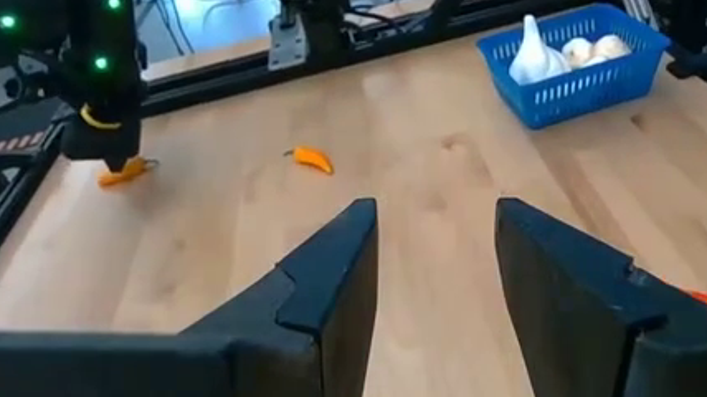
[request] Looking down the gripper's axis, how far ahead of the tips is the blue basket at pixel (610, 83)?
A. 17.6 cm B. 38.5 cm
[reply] B
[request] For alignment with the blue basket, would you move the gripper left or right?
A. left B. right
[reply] B
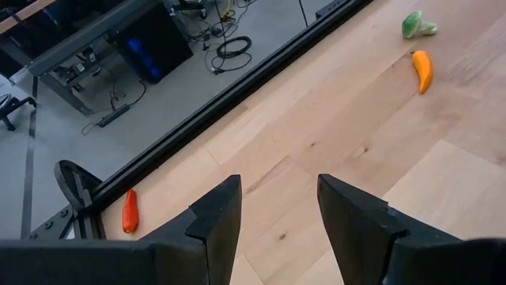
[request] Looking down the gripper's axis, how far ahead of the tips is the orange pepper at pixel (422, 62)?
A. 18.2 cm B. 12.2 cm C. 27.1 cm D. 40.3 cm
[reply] A
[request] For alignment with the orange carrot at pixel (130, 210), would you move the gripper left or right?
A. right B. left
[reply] B
